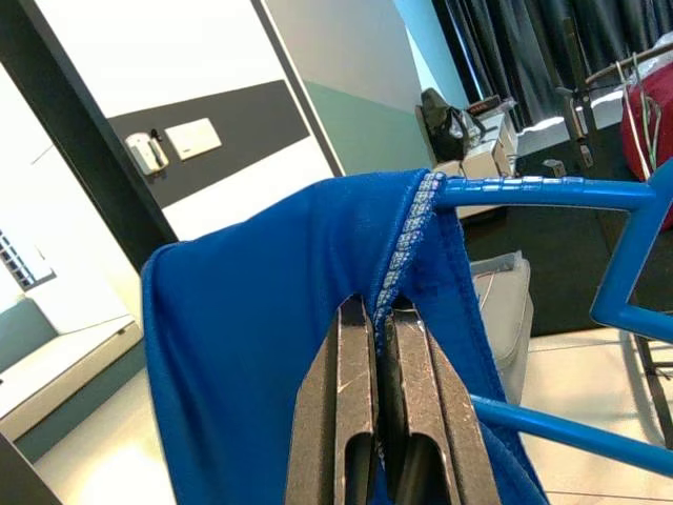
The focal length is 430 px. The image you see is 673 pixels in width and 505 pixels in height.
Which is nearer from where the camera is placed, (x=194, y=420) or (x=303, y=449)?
(x=303, y=449)

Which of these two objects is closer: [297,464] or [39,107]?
[297,464]

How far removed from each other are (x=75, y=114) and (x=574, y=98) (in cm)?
107.1

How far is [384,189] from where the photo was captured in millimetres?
119

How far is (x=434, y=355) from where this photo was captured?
0.265 feet

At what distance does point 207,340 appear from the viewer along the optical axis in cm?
16.0

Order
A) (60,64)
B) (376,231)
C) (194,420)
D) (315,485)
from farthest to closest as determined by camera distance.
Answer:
1. (60,64)
2. (194,420)
3. (376,231)
4. (315,485)

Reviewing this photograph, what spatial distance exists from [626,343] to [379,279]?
1.448 metres

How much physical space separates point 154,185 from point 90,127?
16.7 cm

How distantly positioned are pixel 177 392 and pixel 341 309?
98 millimetres

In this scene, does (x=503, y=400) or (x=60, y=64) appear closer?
(x=503, y=400)

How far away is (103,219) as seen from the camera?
954 millimetres

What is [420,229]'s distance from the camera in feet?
0.336

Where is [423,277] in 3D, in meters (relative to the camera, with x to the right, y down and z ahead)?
(0.023, 0.007, 0.115)

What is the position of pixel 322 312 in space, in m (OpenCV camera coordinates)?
(-0.004, 0.017, 0.117)

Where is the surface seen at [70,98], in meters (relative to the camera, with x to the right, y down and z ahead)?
(-0.548, -0.317, 0.878)

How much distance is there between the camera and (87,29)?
3.078ft

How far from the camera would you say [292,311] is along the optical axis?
0.433 ft

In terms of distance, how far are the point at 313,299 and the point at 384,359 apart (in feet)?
0.140

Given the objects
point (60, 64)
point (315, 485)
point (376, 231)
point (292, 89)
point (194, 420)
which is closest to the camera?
point (315, 485)

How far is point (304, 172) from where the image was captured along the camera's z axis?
1395mm

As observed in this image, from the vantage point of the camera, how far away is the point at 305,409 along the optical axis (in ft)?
0.242

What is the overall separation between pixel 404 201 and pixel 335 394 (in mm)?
55
